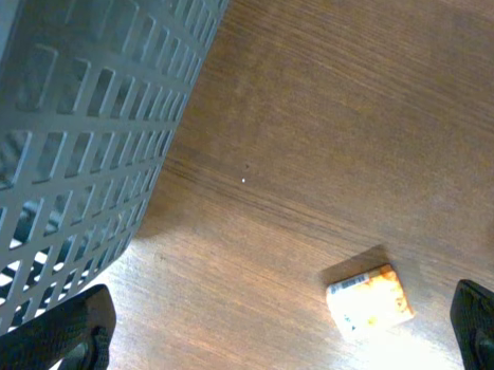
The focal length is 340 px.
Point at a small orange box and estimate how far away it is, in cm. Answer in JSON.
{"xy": [370, 300], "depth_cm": 34.9}
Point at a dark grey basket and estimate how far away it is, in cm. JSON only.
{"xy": [52, 148], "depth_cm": 16.4}
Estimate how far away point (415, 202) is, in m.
0.36
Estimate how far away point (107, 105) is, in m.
0.19
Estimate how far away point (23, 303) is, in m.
0.20
